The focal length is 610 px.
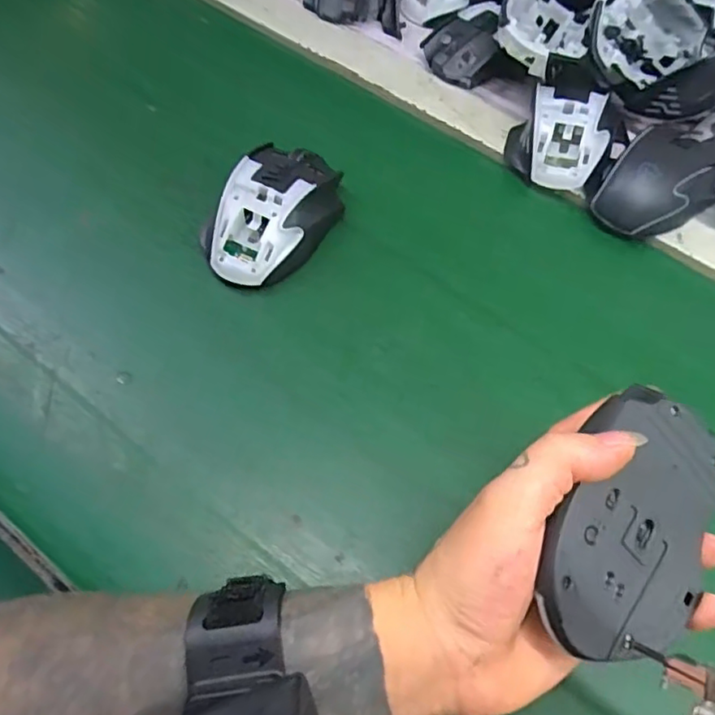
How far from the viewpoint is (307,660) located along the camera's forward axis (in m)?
0.23

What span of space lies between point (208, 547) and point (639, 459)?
216 millimetres

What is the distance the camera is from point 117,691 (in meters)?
0.22

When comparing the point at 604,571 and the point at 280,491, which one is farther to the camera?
the point at 280,491

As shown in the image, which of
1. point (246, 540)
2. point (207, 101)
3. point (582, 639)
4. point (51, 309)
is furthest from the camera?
point (207, 101)

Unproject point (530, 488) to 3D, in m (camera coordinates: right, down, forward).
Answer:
(0.063, 0.048, 0.221)

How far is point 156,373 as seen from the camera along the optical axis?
0.37 meters

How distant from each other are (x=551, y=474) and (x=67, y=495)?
0.849 ft

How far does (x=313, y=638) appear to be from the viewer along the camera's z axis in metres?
0.23

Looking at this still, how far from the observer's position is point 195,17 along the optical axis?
1.708 ft

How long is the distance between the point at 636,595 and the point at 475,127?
1.194ft

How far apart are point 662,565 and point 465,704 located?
95 mm

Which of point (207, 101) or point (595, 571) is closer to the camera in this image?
point (595, 571)

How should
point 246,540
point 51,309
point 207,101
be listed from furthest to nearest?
point 207,101 → point 51,309 → point 246,540

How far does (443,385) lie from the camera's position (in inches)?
14.52

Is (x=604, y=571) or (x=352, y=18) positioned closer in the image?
(x=604, y=571)

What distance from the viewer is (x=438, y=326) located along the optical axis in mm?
389

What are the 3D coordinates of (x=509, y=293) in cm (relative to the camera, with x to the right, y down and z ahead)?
(10.1, -4.3, 40.4)

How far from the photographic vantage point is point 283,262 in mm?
395

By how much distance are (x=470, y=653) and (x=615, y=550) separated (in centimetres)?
6.8

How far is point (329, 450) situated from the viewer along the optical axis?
0.35m

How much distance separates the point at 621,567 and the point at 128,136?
0.43 meters

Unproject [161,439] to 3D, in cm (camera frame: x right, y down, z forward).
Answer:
(-11.5, 4.8, 35.5)
